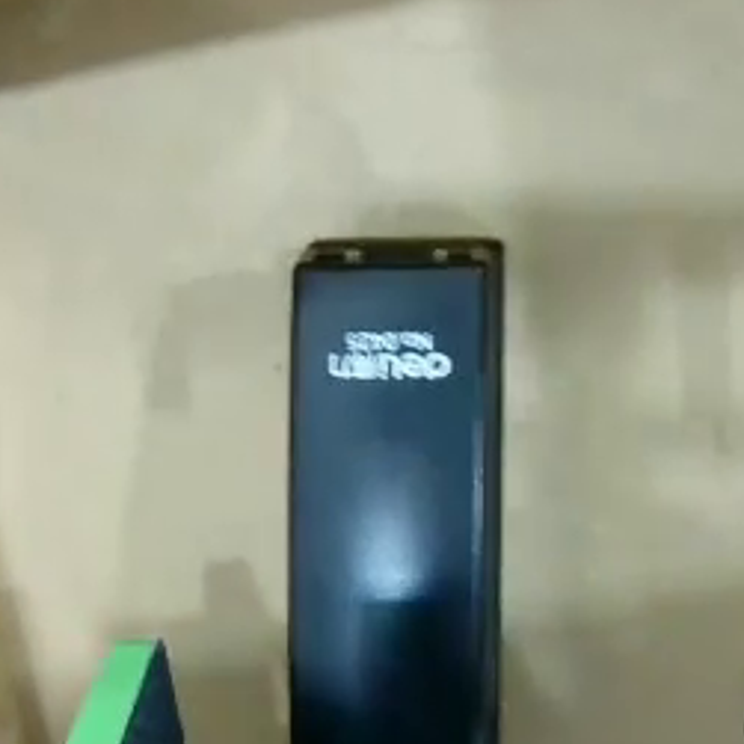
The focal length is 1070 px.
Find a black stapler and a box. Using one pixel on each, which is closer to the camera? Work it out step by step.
Black stapler: pixel (392, 626), depth ≈ 13.5 cm
Box: pixel (686, 360), depth ≈ 18.1 cm
Comparison: 13.5 < 18.1
Answer: black stapler
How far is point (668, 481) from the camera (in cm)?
18.4
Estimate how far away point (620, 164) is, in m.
0.18
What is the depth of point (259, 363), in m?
0.18
